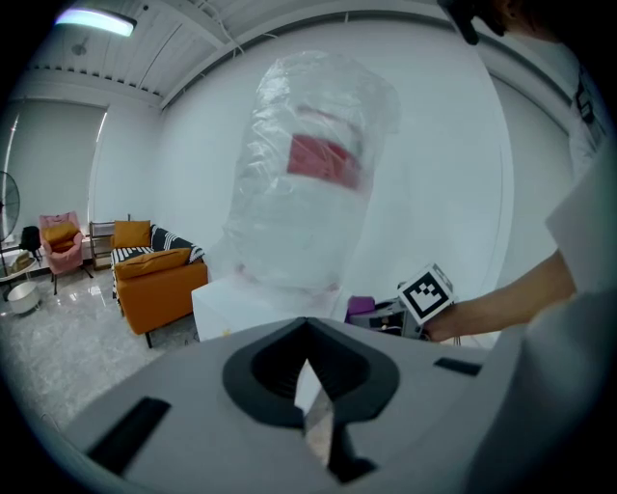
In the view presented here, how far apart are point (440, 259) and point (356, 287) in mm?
403

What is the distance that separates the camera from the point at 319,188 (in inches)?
7.42

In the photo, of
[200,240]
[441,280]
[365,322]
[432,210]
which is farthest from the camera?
[200,240]

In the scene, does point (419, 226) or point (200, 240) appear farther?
point (200, 240)

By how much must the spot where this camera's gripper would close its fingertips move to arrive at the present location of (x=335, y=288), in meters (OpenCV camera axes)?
(0.047, 0.031, 0.175)

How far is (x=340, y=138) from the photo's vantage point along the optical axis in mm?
179

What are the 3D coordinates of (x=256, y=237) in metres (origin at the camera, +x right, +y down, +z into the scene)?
(-0.075, -0.014, 0.205)

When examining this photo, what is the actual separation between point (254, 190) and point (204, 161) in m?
1.23

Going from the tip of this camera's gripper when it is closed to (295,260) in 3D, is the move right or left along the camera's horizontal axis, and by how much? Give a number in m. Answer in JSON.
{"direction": "left", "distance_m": 0.027}

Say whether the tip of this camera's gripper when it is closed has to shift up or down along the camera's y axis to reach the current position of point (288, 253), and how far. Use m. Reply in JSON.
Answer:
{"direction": "up", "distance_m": 0.045}

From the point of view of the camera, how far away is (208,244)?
1.01 metres

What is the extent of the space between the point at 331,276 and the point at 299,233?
0.337ft

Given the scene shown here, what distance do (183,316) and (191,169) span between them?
1370 millimetres

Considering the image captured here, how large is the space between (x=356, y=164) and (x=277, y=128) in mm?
129

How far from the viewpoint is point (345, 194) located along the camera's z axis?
20.8 centimetres

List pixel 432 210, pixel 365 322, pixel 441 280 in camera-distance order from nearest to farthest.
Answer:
pixel 441 280 → pixel 365 322 → pixel 432 210

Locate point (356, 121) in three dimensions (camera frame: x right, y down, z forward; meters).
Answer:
(0.078, -0.204, 0.183)

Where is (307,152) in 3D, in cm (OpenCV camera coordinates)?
(-0.1, -12.5, 17.2)

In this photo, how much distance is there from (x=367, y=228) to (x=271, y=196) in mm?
522

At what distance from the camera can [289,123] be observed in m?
0.16

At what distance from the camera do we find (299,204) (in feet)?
0.62

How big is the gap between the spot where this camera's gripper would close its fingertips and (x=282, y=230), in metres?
0.13

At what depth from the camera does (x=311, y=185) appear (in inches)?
7.26

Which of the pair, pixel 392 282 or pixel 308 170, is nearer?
pixel 308 170

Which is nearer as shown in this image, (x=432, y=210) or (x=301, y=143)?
(x=301, y=143)

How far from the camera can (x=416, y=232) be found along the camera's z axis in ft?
1.74

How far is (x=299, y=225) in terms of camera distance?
0.20 m
